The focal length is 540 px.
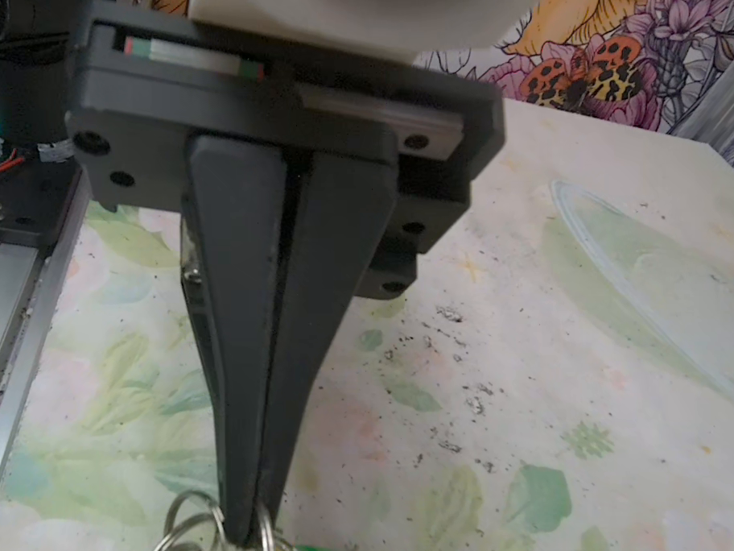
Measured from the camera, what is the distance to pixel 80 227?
317mm

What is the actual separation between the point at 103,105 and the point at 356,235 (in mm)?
59

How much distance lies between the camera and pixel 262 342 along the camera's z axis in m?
0.11

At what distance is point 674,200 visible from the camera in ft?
2.09

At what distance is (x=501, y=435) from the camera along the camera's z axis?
1.039 ft

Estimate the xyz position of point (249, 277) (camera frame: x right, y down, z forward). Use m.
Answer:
(-0.026, 0.001, 0.112)

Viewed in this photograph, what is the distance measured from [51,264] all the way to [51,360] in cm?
6.9

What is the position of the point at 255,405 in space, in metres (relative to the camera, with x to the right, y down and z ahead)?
(-0.024, 0.026, 0.111)

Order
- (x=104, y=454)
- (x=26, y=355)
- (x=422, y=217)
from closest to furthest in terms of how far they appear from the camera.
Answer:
(x=422, y=217) < (x=104, y=454) < (x=26, y=355)

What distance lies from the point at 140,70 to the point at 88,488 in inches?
6.86

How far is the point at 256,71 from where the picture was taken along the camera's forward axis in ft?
0.40

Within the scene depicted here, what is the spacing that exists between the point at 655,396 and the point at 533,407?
10.0 centimetres

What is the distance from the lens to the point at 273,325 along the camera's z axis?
11.6 cm

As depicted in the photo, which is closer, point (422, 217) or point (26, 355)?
point (422, 217)

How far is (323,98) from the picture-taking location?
12.8 cm

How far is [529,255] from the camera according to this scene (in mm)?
467

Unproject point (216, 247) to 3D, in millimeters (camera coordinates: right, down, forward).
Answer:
(-32, -5, 110)

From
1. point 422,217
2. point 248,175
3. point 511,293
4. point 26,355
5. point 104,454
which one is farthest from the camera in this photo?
point 511,293

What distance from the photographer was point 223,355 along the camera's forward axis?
110 millimetres

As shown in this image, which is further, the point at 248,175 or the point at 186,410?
the point at 186,410

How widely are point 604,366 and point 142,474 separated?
12.13 inches

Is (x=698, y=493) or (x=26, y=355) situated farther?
(x=698, y=493)

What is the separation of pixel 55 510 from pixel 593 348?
0.35 m
